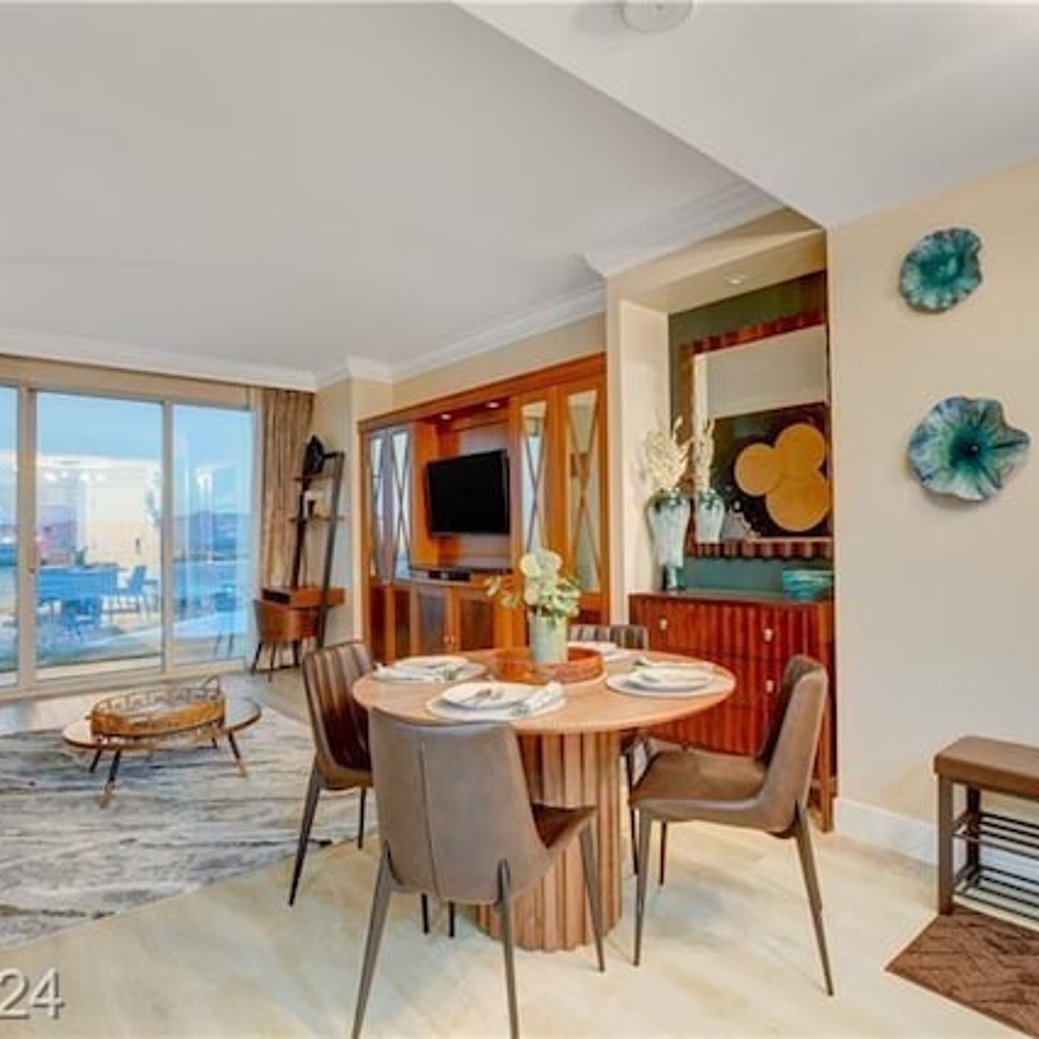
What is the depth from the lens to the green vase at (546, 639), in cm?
240.8
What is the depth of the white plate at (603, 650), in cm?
280.4
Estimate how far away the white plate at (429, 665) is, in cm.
259.4
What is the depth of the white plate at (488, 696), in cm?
203.7
